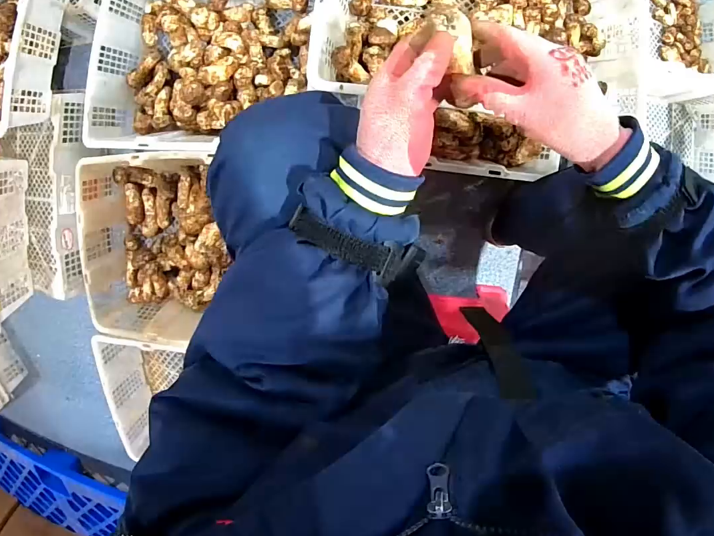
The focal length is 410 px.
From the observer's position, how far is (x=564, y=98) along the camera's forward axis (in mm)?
243

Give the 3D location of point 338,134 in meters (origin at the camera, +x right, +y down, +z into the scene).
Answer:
(-0.018, -0.117, 0.352)

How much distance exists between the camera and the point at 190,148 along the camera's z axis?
0.661 m

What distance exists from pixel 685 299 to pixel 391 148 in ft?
0.882

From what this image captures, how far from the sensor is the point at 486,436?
21.0 cm

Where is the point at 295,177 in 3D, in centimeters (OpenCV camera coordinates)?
(-5.2, -7.3, 33.1)

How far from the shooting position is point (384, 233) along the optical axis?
0.296 metres

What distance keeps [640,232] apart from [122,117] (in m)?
0.914

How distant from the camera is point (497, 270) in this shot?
839 mm

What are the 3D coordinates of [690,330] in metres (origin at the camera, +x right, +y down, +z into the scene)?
(0.275, 0.063, 0.260)

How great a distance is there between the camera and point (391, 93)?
0.282 metres

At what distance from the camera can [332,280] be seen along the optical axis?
279 millimetres

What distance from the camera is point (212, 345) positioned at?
0.303 metres

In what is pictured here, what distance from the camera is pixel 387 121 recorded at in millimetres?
279
